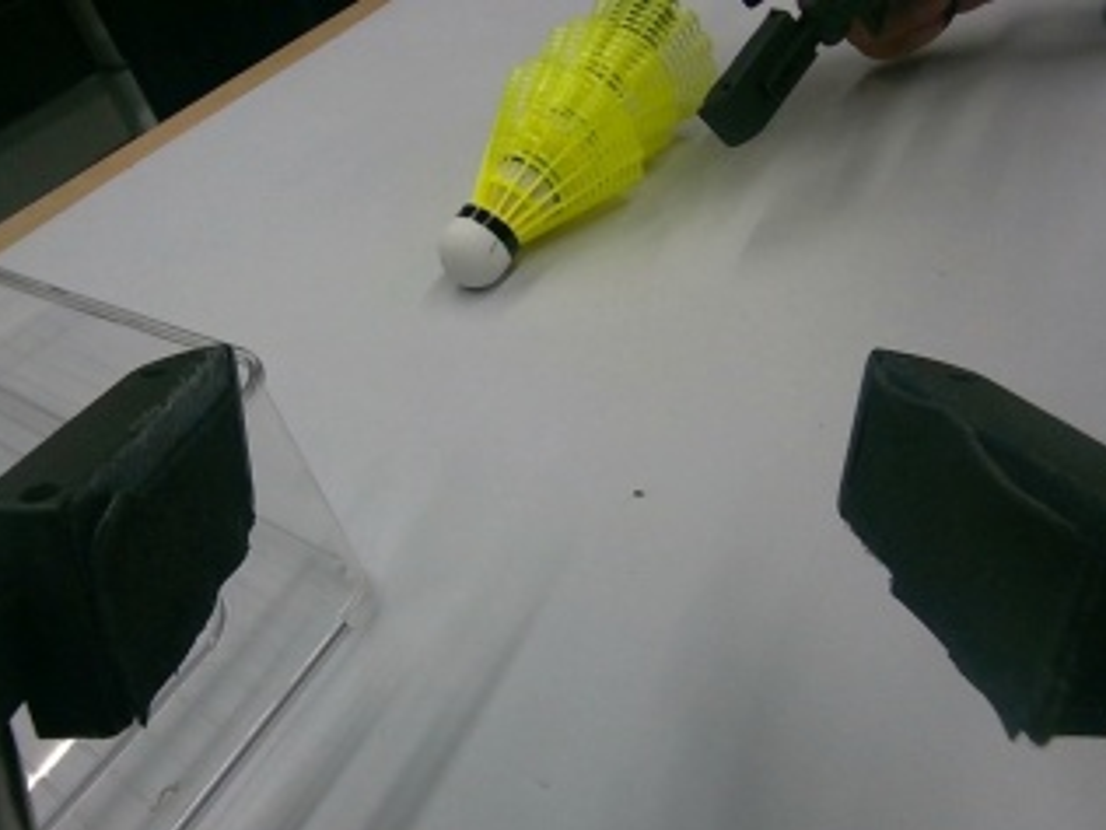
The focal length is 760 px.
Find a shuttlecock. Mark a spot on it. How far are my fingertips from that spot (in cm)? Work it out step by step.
Where the fingertips would meet: pixel (565, 433), depth ≈ 11.2 cm
Shuttlecock: pixel (596, 99), depth ≈ 27.9 cm
Ahead = object depth - fingertip depth = 27.9 - 11.2 = 16.7 cm
Right of the fingertips ≈ 2.7 cm
Down from the fingertips ≈ -12.0 cm
Distance = √(ahead² + right² + down²) = √(16.7² + 2.7² + (-12.0)²) = 20.7 cm
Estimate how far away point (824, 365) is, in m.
0.222
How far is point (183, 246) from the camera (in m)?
0.369
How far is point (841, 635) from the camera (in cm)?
16.4
